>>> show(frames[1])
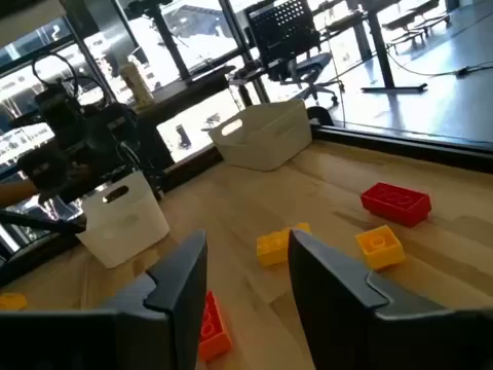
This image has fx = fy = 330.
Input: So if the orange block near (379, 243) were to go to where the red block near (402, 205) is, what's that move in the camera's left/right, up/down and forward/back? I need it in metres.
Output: 0.038 m to the right, then 0.034 m up, then 0.031 m forward
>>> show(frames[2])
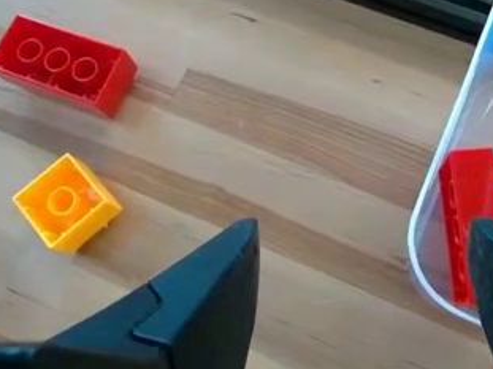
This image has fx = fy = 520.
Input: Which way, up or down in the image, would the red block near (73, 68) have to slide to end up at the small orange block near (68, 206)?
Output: down
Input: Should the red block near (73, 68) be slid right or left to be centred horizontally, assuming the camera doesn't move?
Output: right
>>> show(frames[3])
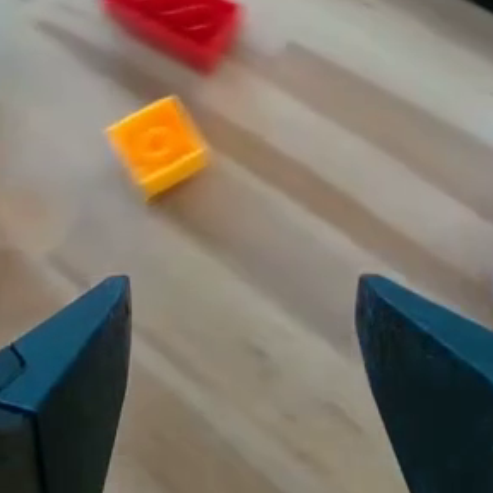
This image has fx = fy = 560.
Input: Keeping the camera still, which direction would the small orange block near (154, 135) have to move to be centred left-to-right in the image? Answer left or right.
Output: right
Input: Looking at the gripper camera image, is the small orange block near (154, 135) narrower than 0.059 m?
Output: yes
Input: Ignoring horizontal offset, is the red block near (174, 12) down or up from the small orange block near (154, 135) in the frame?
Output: up
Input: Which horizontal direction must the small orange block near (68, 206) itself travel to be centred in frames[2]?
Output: right
